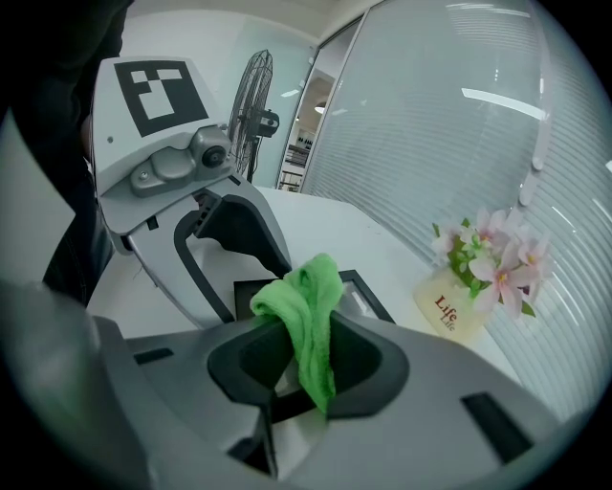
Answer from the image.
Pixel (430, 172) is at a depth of 346 mm.
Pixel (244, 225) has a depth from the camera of 131 mm.
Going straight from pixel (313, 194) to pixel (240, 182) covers 885 mm.
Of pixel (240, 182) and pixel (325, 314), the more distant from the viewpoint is pixel (240, 182).
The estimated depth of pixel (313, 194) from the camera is 959 mm.
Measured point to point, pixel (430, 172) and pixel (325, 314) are 510 mm apart.
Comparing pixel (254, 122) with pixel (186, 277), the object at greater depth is pixel (254, 122).
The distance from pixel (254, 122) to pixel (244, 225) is 712 mm.
